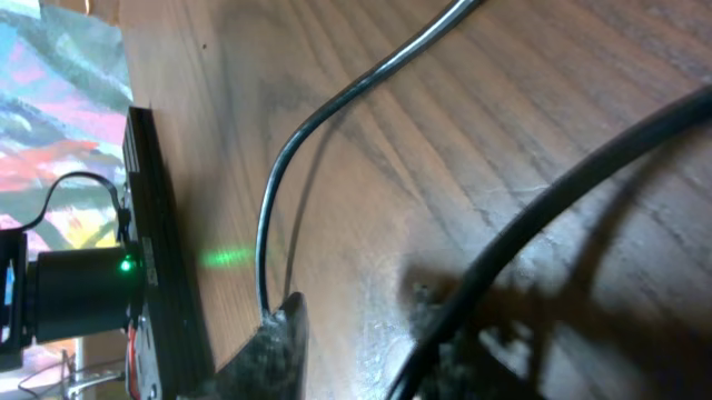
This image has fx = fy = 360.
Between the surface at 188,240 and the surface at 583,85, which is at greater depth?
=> surface at 188,240
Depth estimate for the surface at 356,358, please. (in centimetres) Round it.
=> 12
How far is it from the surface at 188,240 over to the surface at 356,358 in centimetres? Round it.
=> 20
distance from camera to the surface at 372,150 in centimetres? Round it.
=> 11
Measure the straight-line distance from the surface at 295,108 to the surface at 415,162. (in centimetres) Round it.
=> 7
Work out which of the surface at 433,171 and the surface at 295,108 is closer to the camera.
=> surface at 433,171
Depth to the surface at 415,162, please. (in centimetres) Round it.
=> 10
